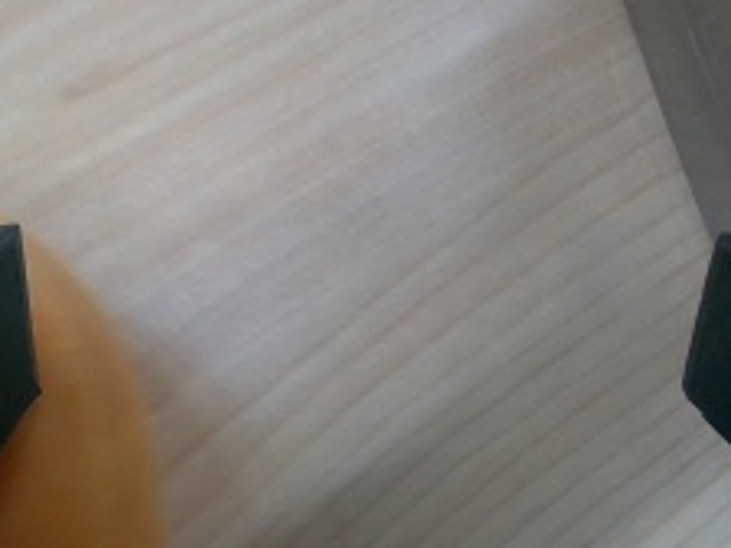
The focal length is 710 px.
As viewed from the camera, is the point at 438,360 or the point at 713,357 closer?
the point at 713,357

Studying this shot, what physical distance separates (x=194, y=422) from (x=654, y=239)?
11.4 cm

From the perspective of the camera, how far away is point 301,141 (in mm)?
184

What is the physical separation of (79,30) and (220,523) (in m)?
0.146

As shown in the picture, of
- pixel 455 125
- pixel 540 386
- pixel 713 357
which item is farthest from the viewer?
pixel 455 125

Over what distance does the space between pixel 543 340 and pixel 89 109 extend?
0.442ft

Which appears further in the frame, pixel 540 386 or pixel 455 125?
pixel 455 125

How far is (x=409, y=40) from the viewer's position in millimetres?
194

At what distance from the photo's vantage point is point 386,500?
15.3 cm

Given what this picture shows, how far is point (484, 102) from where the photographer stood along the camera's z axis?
186 millimetres

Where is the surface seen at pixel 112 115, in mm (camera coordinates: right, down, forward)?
(-71, -44, 190)

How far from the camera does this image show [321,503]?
153mm

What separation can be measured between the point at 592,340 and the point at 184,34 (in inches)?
5.41

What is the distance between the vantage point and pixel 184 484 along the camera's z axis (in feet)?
0.509

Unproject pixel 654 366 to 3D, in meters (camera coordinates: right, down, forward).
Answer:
(0.062, 0.020, 0.160)

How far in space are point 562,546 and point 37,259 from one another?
0.445ft

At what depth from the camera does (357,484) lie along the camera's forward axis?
15.4cm

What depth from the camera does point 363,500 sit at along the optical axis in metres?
0.153

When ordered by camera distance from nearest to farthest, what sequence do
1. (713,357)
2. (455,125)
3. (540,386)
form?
(713,357) → (540,386) → (455,125)

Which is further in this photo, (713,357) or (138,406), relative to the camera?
(138,406)

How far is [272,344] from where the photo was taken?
16.6 cm

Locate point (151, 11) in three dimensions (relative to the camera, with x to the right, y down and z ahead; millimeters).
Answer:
(-64, -79, 203)

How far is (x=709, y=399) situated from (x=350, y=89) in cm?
12.6
